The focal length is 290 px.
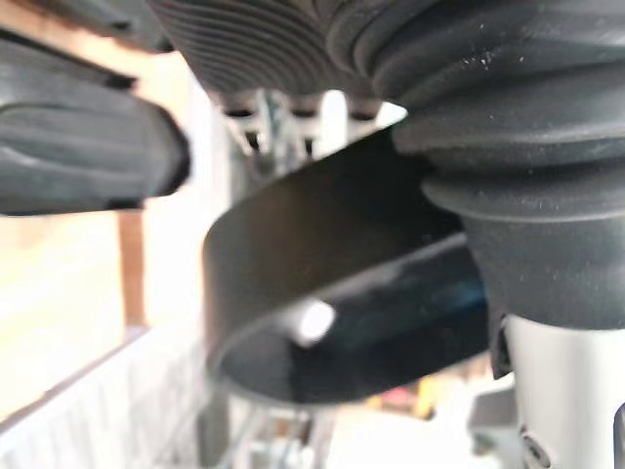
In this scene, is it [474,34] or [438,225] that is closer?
[474,34]

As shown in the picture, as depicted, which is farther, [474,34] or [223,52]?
[223,52]

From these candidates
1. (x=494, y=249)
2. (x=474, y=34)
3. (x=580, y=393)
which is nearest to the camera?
(x=474, y=34)

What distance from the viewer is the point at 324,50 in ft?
0.266

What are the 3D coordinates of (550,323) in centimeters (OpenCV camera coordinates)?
(5.4, 1.9, 7.1)

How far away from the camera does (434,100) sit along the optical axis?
0.207ft

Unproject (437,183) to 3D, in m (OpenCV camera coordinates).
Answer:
(0.028, -0.015, 0.072)

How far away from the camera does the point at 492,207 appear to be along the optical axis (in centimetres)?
6.1

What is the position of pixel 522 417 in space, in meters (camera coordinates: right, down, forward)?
(0.082, 0.071, 0.120)

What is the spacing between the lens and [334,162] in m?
0.097

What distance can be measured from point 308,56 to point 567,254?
82 mm

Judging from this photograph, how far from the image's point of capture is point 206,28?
0.078 metres

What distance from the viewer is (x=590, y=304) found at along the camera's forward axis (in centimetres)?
6.3

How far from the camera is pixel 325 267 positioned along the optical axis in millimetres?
95

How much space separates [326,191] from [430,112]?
4.1 centimetres

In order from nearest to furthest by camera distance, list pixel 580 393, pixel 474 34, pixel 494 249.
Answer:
pixel 474 34
pixel 494 249
pixel 580 393

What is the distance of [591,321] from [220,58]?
11.8 cm

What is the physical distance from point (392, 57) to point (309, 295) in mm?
67

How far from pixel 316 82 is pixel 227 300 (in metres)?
0.084

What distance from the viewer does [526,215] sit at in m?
0.057

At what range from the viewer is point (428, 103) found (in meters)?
0.064

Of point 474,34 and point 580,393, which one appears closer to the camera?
point 474,34
